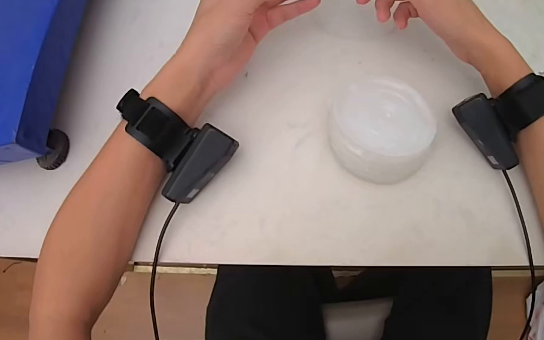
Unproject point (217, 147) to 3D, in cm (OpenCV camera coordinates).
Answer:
(-4.3, -1.9, 29.5)

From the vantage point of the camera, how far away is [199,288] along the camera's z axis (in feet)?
3.244

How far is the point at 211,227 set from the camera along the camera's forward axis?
31.6 centimetres

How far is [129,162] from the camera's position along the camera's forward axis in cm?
27.6

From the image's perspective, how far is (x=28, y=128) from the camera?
10.92 inches

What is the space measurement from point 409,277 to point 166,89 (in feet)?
1.496

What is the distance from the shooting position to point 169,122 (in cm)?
28.2

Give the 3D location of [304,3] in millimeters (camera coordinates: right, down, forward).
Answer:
(28, -153, 314)

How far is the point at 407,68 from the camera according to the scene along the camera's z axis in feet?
1.130

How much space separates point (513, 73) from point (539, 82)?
0.025 meters

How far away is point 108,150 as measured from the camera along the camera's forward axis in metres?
0.280

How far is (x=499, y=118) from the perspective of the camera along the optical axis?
27.4 cm

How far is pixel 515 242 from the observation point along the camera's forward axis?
283 mm

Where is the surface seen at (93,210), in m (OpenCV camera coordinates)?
(-0.139, 0.026, 0.264)

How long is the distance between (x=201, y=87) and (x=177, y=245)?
136 mm
